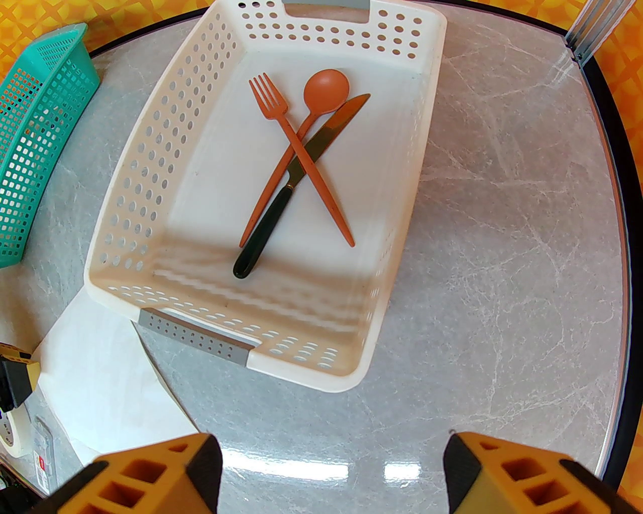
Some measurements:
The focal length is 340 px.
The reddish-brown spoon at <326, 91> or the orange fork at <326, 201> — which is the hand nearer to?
The orange fork
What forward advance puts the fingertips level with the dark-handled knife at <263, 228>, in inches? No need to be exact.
8 in
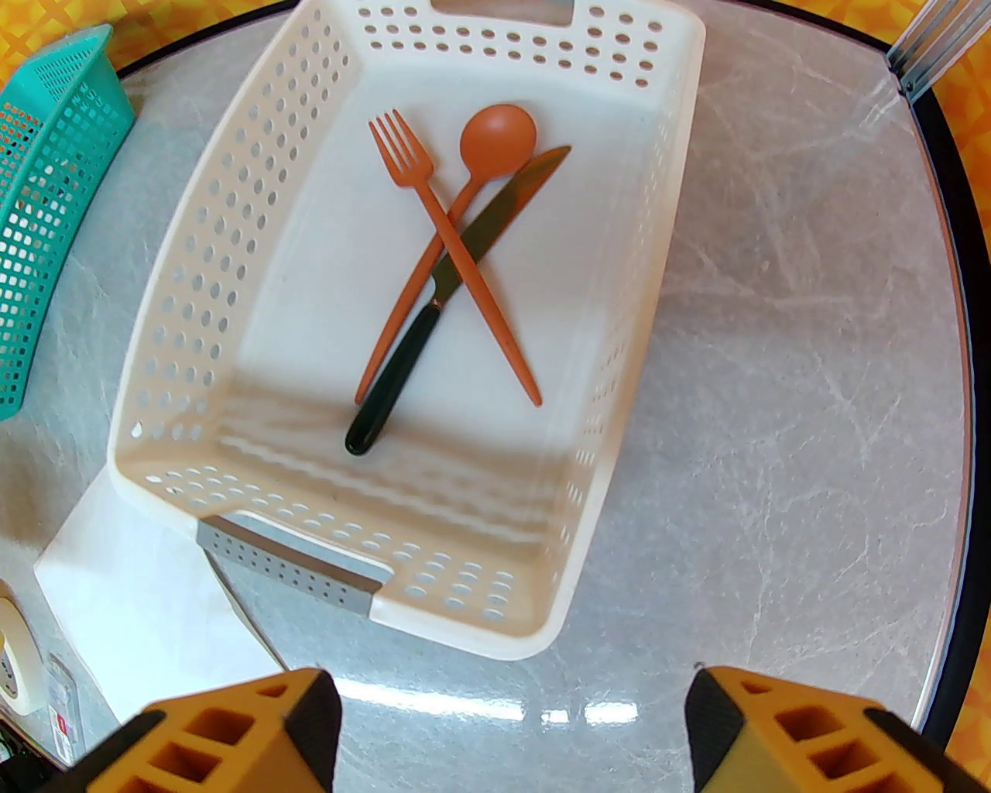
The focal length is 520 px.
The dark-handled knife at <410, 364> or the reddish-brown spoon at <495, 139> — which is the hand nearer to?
The dark-handled knife
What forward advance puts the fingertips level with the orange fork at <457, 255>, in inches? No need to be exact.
8 in
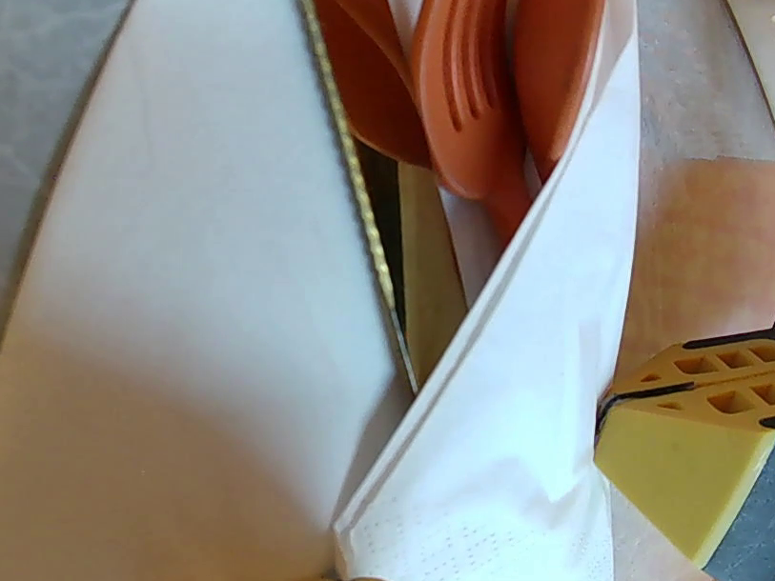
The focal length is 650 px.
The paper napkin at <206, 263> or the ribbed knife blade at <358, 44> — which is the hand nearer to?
The paper napkin
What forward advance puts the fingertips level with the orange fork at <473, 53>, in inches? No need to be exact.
1 in
